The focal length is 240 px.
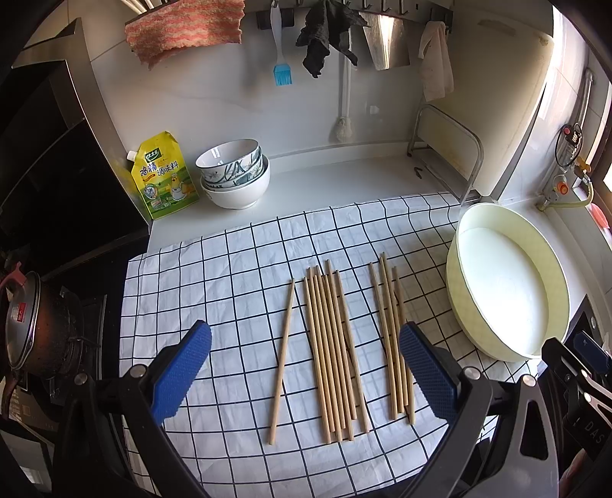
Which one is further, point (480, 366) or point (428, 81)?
point (428, 81)

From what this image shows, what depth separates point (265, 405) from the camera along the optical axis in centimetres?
25.2

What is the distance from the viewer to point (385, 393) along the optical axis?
0.253 m

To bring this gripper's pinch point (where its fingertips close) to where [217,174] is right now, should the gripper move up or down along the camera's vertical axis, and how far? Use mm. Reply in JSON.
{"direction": "up", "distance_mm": 167}

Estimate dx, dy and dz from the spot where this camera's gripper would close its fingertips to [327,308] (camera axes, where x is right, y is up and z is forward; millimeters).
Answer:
(31, -38, 194)

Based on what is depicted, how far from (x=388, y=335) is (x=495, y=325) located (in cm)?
18.2

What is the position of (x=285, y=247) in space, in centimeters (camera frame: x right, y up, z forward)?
(-3.2, 1.6, 38.8)

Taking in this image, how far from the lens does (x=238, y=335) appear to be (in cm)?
30.9

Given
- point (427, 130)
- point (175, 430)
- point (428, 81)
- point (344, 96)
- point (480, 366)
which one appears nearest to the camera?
point (175, 430)

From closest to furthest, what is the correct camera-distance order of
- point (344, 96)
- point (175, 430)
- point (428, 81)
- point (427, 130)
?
point (175, 430) < point (428, 81) < point (344, 96) < point (427, 130)

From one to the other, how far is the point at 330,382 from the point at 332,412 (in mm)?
41

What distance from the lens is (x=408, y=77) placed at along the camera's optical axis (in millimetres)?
374

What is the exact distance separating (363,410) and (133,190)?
0.567 meters

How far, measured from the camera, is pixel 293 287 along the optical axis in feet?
1.130

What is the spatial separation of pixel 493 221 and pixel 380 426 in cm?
41.6

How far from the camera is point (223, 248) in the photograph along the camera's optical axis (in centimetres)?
38.6

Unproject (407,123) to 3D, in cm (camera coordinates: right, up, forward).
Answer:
(25.9, 33.4, 48.1)

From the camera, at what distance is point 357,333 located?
11.97 inches

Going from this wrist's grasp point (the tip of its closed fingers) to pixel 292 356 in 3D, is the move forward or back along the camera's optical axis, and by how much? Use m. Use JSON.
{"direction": "forward", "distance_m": 0.160}

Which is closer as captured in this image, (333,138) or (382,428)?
(382,428)

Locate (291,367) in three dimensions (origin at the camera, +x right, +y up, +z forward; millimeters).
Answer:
(-18, -145, 281)

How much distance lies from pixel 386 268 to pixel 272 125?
359 mm

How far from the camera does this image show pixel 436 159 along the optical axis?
50.7 cm

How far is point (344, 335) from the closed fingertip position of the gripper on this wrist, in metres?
0.194

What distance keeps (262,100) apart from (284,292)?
1.189ft

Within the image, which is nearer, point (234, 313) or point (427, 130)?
point (234, 313)

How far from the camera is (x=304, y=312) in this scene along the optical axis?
1.068 feet
